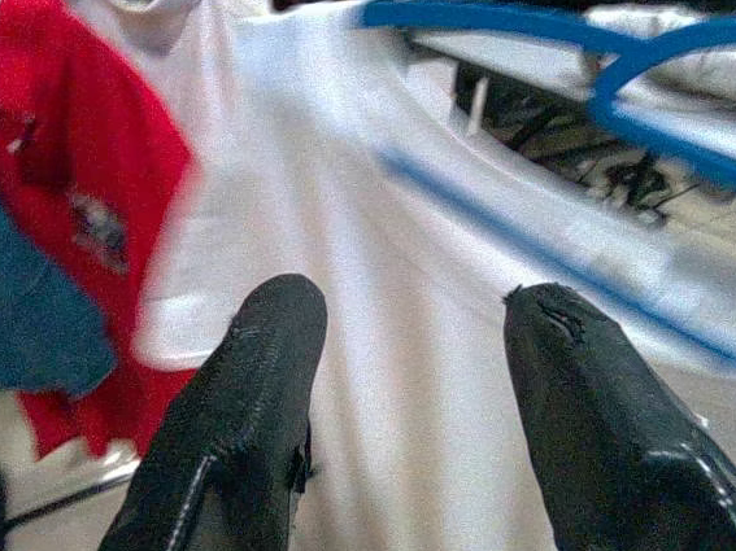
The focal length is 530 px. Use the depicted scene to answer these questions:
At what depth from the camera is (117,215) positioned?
0.502 meters

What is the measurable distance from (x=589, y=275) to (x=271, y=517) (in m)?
0.162

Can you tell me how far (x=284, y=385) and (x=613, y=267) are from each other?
159mm

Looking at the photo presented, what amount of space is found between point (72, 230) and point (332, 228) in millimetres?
376

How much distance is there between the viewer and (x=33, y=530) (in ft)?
2.724

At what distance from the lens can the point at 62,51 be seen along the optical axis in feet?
1.451

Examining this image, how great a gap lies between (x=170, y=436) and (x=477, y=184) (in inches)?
6.94

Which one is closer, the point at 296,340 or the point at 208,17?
the point at 296,340

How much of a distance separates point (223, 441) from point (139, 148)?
454 mm

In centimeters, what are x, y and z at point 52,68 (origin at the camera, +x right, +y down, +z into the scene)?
(-27.0, -17.8, 44.8)

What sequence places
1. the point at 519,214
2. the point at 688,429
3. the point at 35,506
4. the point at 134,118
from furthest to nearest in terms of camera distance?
the point at 35,506
the point at 134,118
the point at 519,214
the point at 688,429

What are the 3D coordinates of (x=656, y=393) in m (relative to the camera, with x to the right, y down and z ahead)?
(0.036, 0.015, 0.066)

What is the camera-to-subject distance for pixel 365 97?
0.719 ft

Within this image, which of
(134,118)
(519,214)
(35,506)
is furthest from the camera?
(35,506)

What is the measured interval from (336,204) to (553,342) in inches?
7.35

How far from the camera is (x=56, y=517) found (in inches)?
33.05

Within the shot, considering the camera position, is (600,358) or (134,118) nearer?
(600,358)

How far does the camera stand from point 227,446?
2.39 inches

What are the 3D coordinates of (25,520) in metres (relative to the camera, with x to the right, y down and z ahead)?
(-0.538, 0.385, 0.840)

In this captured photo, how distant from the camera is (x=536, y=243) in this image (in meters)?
0.205

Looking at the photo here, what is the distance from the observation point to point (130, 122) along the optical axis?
452 millimetres

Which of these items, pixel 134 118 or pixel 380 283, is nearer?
pixel 380 283

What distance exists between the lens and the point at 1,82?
1.410ft
